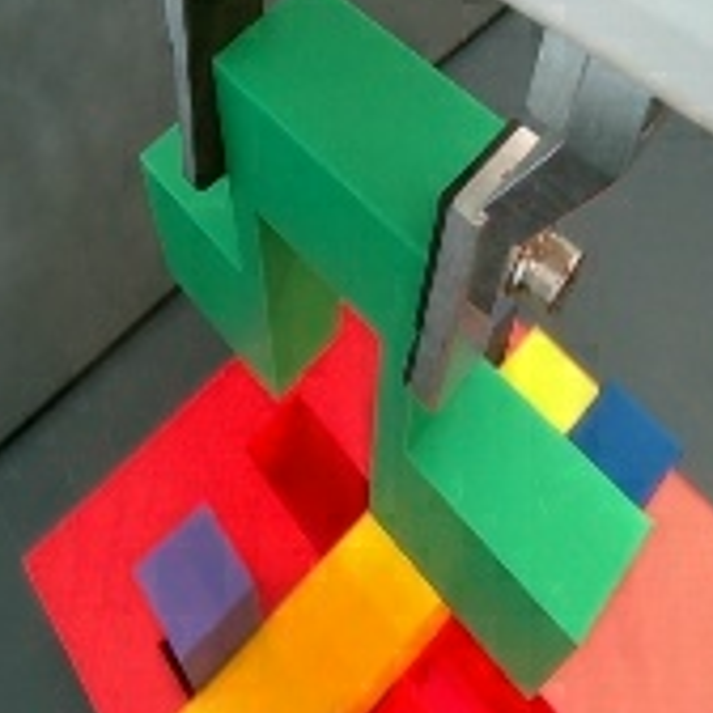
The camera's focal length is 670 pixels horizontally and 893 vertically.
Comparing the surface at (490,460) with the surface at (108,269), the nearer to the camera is the surface at (490,460).
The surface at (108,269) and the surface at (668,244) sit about 34 centimetres from each other.
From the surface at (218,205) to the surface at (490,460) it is 10 centimetres.
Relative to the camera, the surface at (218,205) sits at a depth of 21 centimetres.
